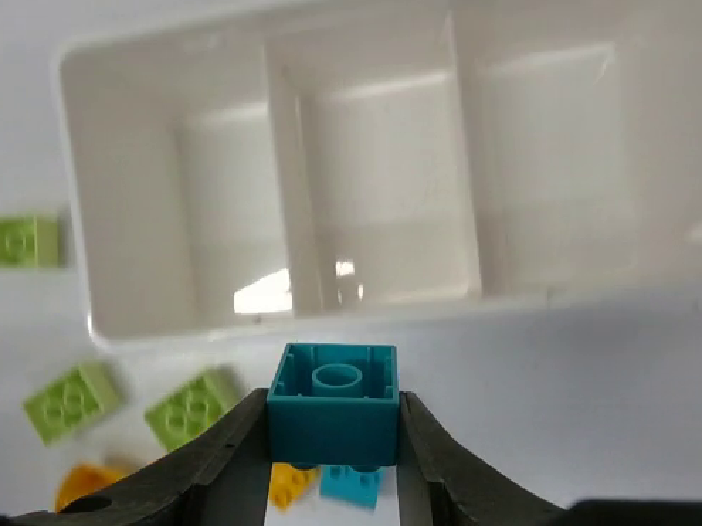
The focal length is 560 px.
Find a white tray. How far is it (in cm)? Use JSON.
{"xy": [345, 158], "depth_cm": 31.7}
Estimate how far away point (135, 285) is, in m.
0.277
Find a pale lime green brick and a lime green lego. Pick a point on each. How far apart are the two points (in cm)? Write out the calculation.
Pale lime green brick: pixel (23, 240), depth ~ 33.4 cm
Lime green lego: pixel (82, 393), depth ~ 33.2 cm
Difference across the image ~ 10.0 cm
Depth difference = 33.4 - 33.2 = 0.2 cm
Total distance = sqrt(difference across the image**2 + depth difference**2) = sqrt(10.0**2 + 0.2**2) = 10.0 cm
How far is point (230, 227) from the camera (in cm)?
32.9
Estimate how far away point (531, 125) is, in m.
0.302
